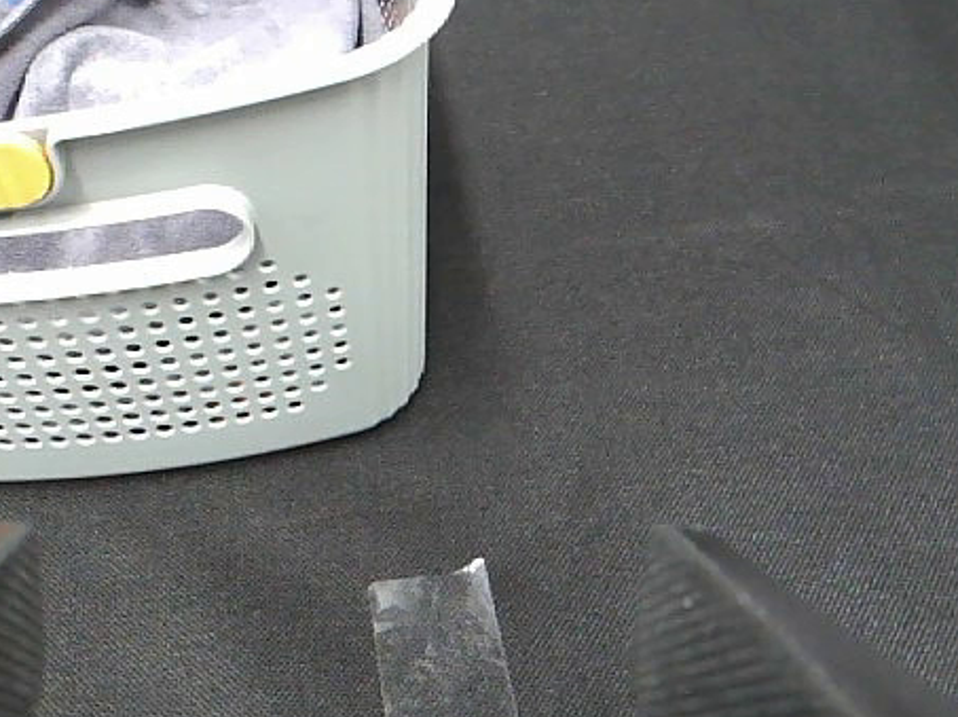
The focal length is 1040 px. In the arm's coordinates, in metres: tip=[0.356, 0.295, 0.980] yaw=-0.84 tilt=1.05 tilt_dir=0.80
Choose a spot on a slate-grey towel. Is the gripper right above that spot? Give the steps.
Slate-grey towel: at (201, 43)
Spot straight below the gripper: below the image
Offset right in the image ≈ -0.079 m
Offset up in the image ≈ 0.348 m
Image right, in the arm's axes = (cos(yaw), sin(yaw)) = (cos(-0.84), sin(-0.84)) = (0.667, -0.745)
Image up, in the arm's axes = (-sin(yaw), cos(yaw)) = (0.745, 0.667)
Move = offset right · image right + offset up · image up = -0.079 · (0.667, -0.745) + 0.348 · (0.745, 0.667) = (0.207, 0.291) m
Goal = tip + move = (0.356, 0.295) + (0.207, 0.291) = (0.563, 0.586) m
Length of the move = √(0.207² + 0.291²) = 0.357 m
Lined up (within 0.02 m)? 0.357 ≥ 0.02, so no
